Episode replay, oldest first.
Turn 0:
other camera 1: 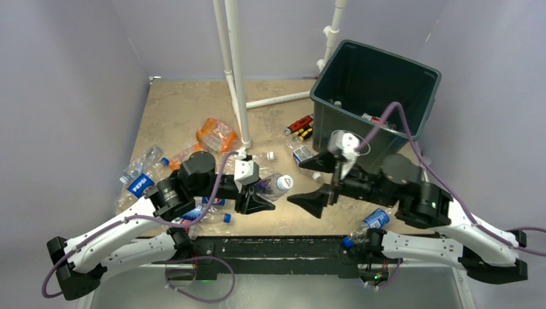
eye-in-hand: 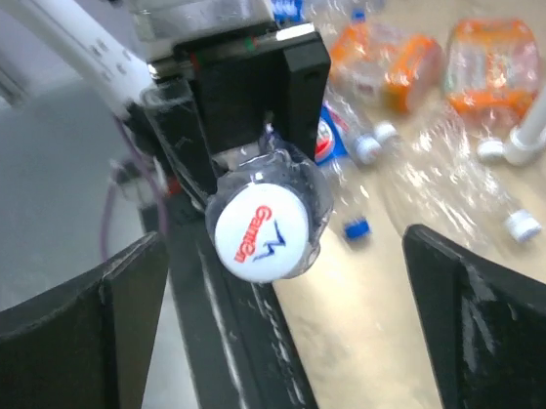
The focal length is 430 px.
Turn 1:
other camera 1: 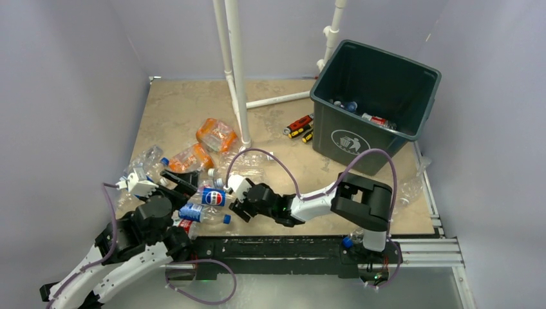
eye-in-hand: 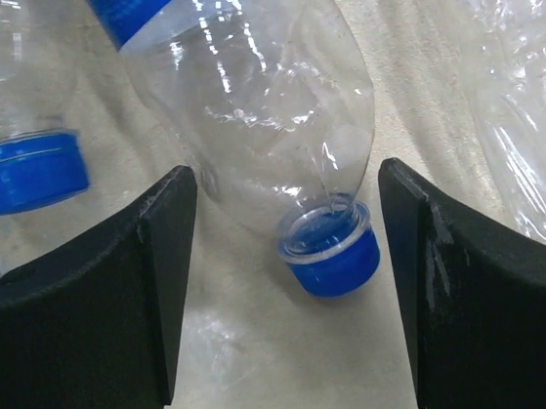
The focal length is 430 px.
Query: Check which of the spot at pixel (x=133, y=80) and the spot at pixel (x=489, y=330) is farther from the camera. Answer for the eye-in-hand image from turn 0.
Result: spot at pixel (x=133, y=80)
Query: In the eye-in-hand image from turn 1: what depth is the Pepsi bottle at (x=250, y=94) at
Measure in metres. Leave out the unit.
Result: 0.119
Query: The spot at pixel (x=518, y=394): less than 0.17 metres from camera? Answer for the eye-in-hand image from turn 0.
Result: Yes.
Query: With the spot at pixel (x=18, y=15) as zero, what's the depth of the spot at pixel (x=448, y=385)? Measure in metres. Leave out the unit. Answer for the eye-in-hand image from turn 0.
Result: -0.197
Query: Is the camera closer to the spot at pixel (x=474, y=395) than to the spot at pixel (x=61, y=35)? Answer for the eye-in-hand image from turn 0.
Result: Yes.
